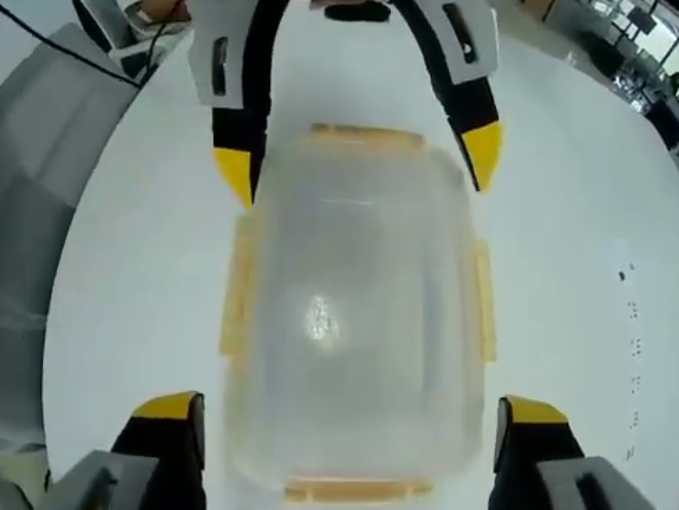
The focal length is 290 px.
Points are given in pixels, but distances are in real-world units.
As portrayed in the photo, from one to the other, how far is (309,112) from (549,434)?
28.6 cm

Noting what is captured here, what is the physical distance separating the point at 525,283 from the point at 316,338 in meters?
0.170

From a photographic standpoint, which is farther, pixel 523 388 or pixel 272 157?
pixel 272 157

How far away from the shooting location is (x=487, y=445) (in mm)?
157

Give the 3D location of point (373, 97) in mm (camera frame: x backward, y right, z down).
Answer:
(-265, 34, -160)

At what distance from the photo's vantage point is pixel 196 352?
0.567ft

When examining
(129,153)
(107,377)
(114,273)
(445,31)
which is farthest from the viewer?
(129,153)

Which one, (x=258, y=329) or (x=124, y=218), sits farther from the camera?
(x=124, y=218)

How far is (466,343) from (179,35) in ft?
2.709

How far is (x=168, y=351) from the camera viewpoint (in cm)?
17.1

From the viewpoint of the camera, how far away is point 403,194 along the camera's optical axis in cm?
22.3

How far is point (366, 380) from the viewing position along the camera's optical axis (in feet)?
0.559

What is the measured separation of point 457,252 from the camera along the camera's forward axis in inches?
8.17

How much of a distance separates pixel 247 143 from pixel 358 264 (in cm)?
11.2

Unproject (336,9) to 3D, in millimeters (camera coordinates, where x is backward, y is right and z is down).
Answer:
(-326, -7, -372)

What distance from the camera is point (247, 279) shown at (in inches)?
7.56

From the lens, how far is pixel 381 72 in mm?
284

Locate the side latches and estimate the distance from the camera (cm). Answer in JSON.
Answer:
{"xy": [236, 298], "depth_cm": 18.7}
